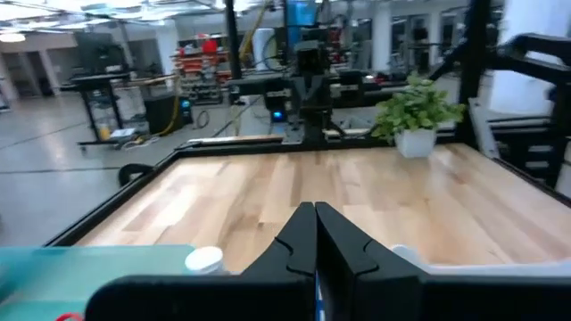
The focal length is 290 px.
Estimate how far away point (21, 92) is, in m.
4.915
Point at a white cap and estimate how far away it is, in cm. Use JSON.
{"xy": [205, 259], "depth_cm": 21.4}
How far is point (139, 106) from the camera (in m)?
4.914
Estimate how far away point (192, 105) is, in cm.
534.1
